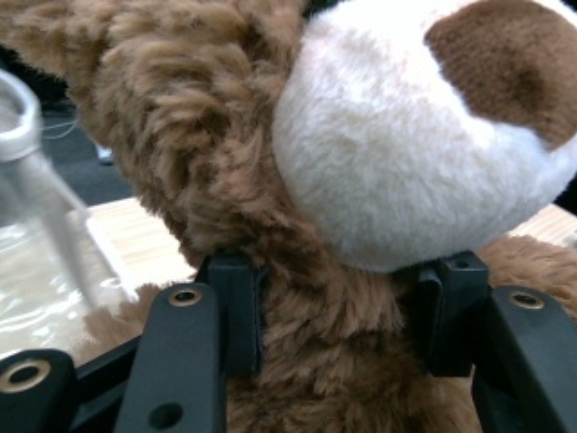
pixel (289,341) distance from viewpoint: 8.4 cm.
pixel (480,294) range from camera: 7.6 cm.
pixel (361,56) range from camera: 7.0 cm.
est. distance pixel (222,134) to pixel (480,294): 6.0 cm.
